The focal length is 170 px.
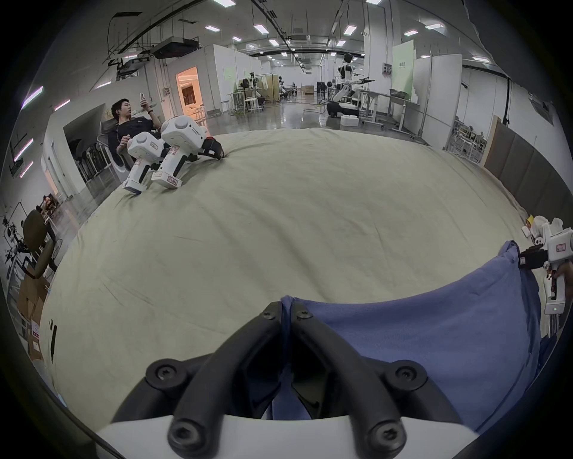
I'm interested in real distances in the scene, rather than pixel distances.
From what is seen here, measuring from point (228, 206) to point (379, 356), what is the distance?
31.1 cm

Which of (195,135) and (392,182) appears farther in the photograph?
(195,135)

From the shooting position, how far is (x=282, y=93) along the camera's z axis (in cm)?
514.7

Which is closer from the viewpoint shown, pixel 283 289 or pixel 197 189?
pixel 283 289

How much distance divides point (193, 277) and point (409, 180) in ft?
1.63

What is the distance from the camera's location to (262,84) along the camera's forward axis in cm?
476.5

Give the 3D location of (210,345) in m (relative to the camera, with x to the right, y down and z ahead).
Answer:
(-0.081, 0.121, 0.139)

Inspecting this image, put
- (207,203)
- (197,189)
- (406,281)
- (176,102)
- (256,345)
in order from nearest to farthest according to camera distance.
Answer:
(256,345) → (406,281) → (207,203) → (197,189) → (176,102)

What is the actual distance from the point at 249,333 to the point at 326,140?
0.60 m

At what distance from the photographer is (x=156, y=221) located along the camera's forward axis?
11.26 inches

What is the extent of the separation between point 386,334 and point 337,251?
120mm

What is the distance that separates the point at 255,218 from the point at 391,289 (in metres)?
0.22

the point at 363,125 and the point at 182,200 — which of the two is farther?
the point at 363,125

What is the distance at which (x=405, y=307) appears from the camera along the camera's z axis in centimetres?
13.4

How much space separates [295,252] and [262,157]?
33.8 cm

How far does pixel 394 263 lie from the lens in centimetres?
19.5

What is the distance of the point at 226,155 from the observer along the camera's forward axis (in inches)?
19.20

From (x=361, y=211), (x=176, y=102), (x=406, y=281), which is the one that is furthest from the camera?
(x=176, y=102)

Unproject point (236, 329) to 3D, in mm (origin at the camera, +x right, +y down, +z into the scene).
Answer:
(-53, 104, 153)

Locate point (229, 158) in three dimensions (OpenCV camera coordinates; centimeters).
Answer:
(-17.3, -21.6, 46.4)

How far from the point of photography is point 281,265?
206 millimetres

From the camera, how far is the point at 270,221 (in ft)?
0.86

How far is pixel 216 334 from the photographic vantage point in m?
0.15
